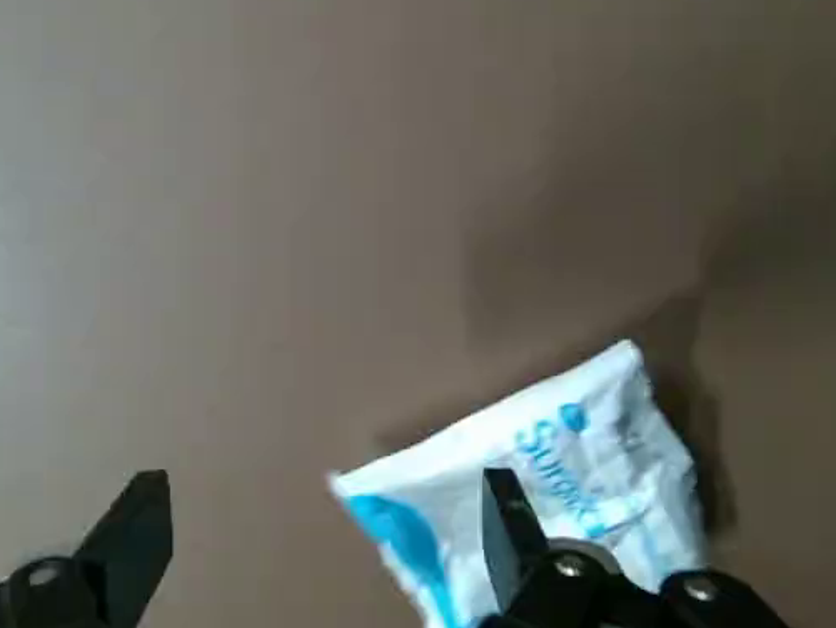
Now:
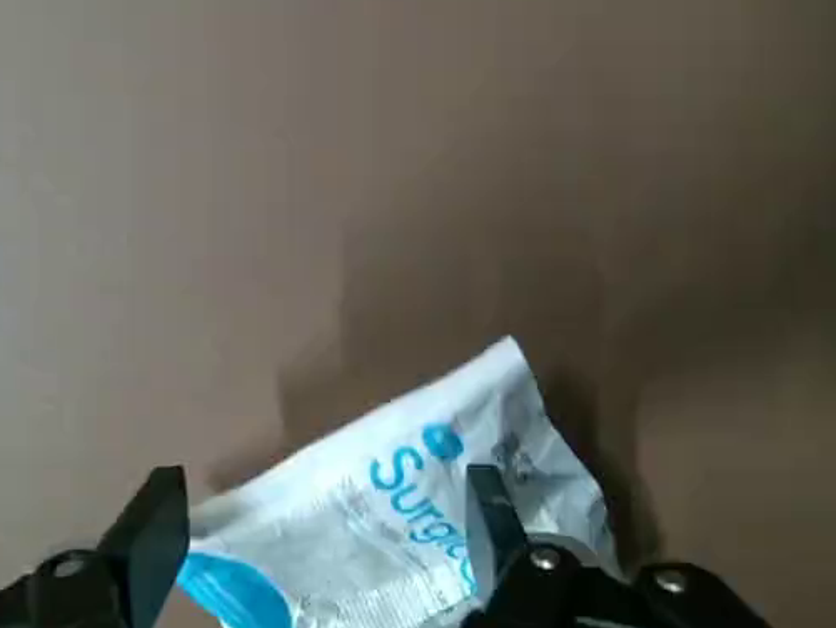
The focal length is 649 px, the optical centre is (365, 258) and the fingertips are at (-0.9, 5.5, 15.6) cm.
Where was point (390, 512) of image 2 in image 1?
[529, 470]
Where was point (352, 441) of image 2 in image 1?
[500, 415]
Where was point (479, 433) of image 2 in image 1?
[602, 411]
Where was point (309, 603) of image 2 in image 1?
[456, 540]
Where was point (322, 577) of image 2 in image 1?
[468, 519]
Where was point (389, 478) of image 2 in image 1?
[531, 443]
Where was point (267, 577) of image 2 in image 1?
[424, 517]
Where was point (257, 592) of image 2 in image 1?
[414, 529]
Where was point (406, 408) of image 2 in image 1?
[543, 390]
